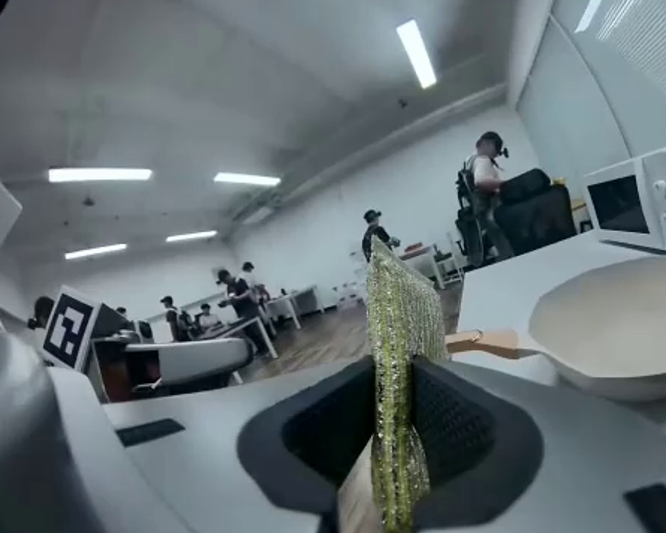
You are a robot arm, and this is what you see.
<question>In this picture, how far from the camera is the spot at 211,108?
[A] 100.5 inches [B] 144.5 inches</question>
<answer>[A]</answer>
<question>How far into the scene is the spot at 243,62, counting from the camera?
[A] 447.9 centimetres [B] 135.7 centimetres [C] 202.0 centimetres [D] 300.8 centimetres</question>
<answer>[C]</answer>
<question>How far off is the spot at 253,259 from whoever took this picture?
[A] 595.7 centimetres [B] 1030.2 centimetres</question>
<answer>[A]</answer>
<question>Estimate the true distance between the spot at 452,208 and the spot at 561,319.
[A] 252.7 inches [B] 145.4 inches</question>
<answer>[B]</answer>
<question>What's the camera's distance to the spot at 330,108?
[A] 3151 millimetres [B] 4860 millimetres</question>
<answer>[A]</answer>
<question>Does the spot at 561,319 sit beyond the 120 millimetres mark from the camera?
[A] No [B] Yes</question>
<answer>[B]</answer>
